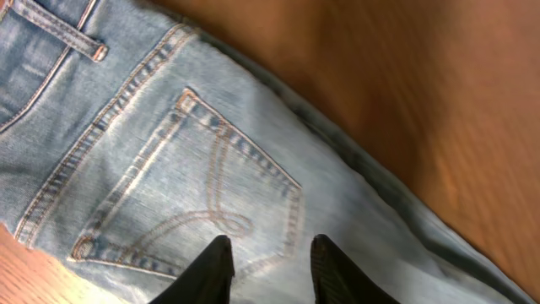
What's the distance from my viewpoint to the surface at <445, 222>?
Close to 0.28 m.

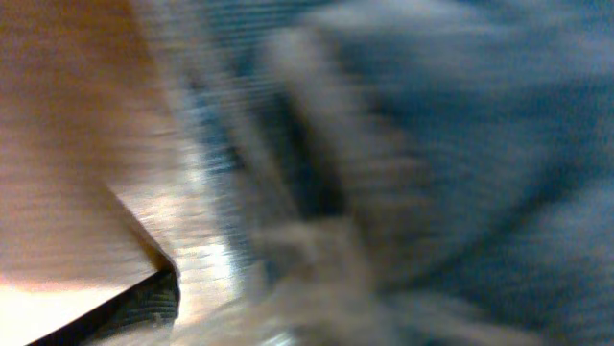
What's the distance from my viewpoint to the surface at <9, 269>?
Close to 0.07 m.

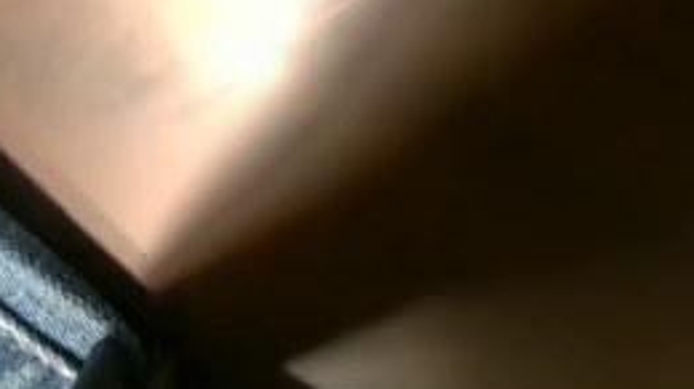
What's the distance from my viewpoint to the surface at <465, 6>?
Close to 0.06 m.

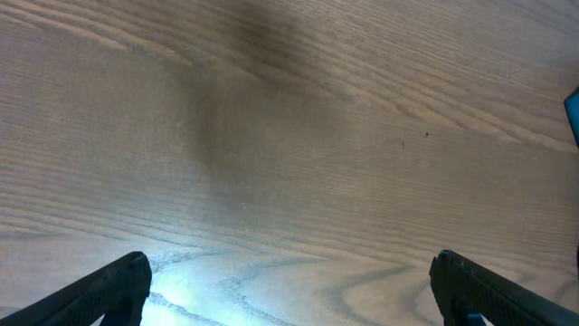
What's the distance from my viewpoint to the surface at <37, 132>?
Close to 0.26 m.

